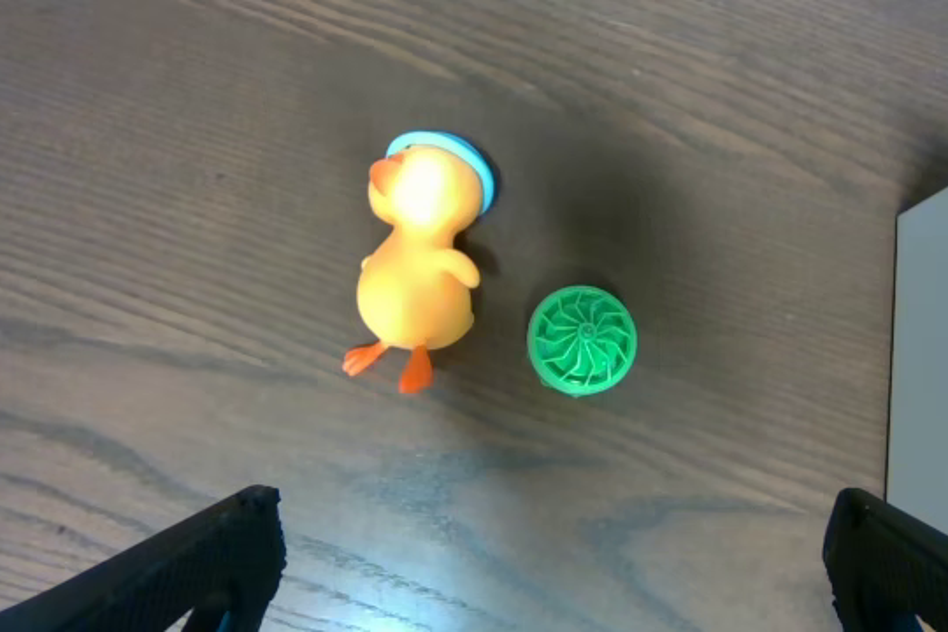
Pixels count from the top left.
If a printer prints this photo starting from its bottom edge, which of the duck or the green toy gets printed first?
The green toy.
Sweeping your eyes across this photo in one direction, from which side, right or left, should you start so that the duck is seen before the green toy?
Left.
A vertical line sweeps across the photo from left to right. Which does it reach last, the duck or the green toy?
The green toy.
